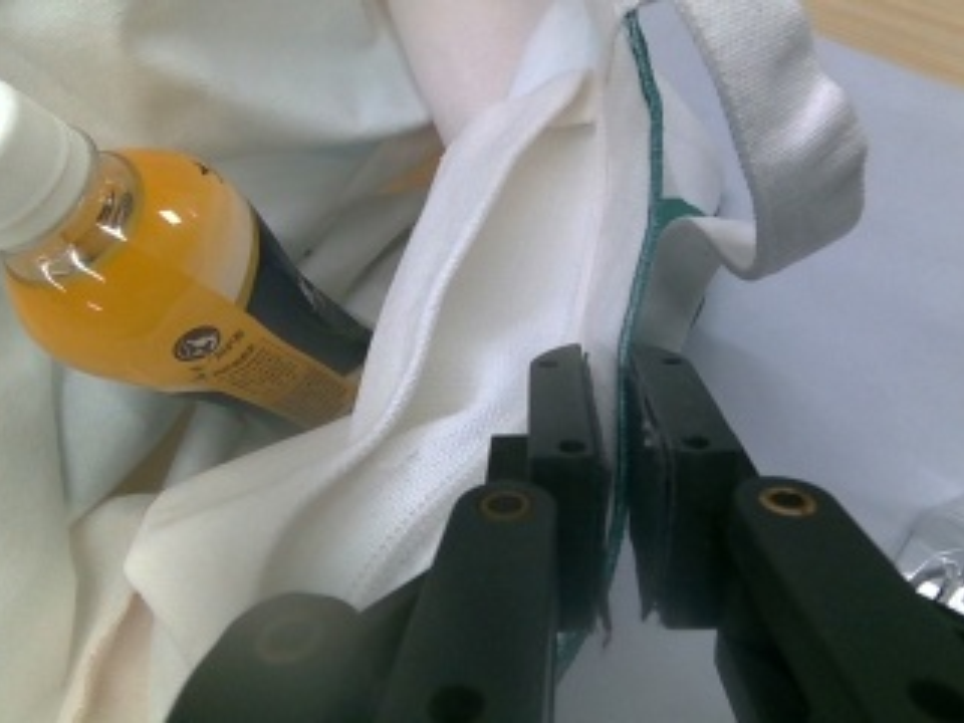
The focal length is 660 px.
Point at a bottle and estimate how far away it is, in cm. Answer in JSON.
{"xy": [161, 293], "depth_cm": 14.6}
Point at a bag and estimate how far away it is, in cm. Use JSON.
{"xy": [558, 248], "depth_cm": 14.1}
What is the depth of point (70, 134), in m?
0.133
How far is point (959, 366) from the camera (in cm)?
23.3
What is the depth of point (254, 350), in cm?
17.4
